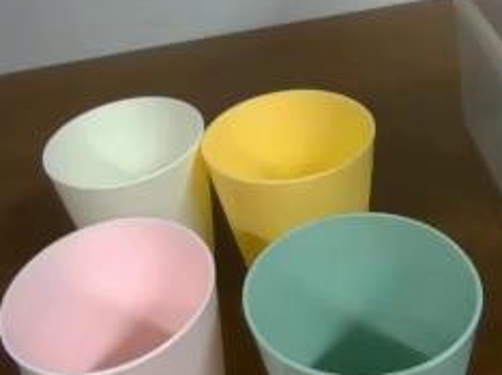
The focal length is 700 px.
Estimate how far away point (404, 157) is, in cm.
42.9
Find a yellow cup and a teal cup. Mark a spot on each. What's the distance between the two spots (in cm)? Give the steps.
Yellow cup: at (292, 140), depth ≈ 34.6 cm
Teal cup: at (363, 283), depth ≈ 26.8 cm
Difference in the image plane ≈ 6.5 cm
Depth difference = 34.6 − 26.8 = 7.8 cm
Straight-line distance = √(difference in the image plane² + depth difference²) = √(6.5² + 7.8²) = 10.2 cm
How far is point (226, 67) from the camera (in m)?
0.561
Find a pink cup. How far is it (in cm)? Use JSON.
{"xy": [110, 337], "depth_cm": 28.7}
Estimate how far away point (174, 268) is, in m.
0.273
